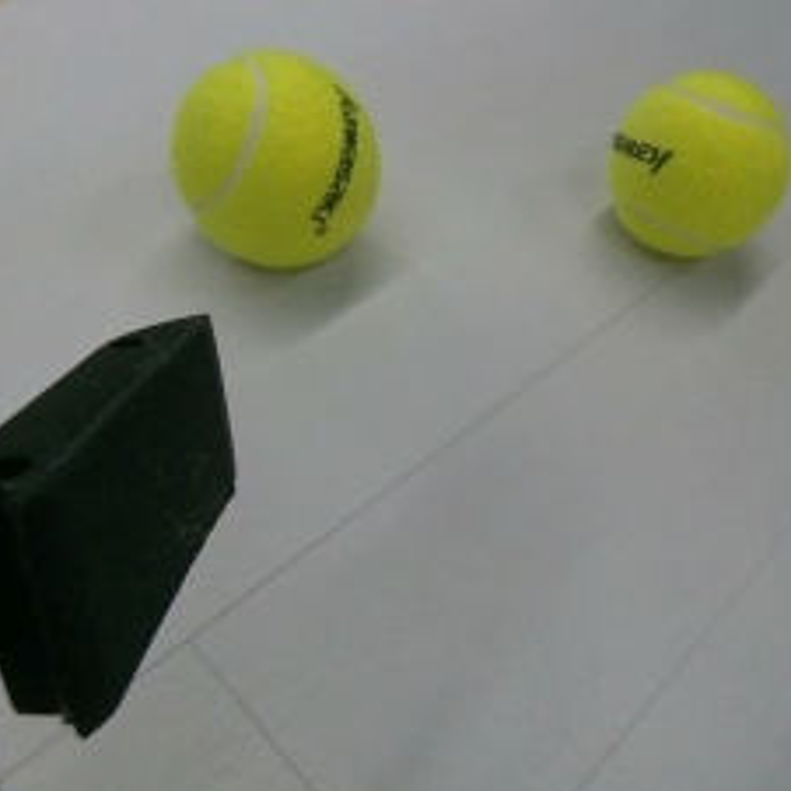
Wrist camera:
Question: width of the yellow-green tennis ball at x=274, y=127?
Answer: To grasp the yellow-green tennis ball at x=274, y=127, the gripper must open about 2.4 in.

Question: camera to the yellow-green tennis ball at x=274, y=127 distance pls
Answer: The image puts the yellow-green tennis ball at x=274, y=127 at a depth of 8.6 in.

